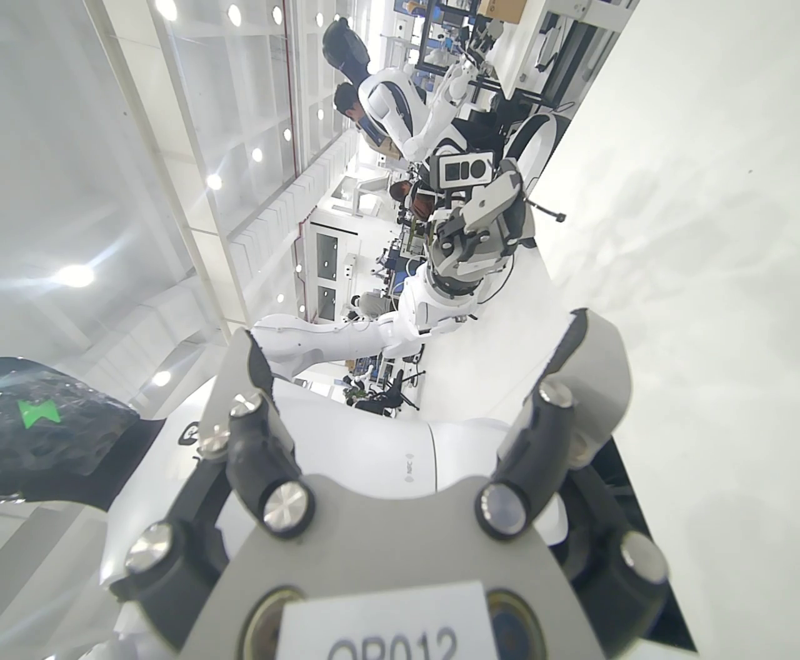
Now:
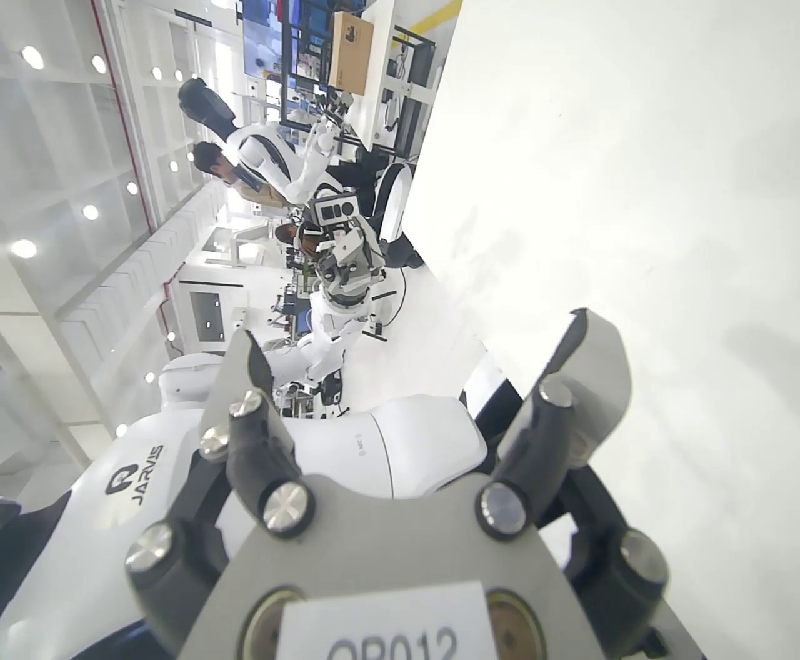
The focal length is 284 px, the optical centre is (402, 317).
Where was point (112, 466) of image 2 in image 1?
[191, 415]
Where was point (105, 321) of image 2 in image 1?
[255, 249]
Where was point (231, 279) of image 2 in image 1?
[349, 226]
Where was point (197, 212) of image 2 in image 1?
[332, 160]
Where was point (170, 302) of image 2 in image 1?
[302, 240]
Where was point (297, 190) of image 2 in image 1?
[415, 146]
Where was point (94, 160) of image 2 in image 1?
[263, 108]
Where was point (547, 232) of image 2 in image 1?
out of view
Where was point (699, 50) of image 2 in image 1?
out of view
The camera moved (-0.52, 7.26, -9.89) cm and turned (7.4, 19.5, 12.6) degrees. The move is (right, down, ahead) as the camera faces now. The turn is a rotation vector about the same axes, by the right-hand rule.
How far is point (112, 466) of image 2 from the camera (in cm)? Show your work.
Match in image 1: (191, 415)
Lens distortion: too large to triangulate
Depth ≈ 35.8 cm
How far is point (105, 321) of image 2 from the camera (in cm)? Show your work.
Match in image 1: (255, 249)
Lens distortion: too large to triangulate
Depth ≈ 382.3 cm
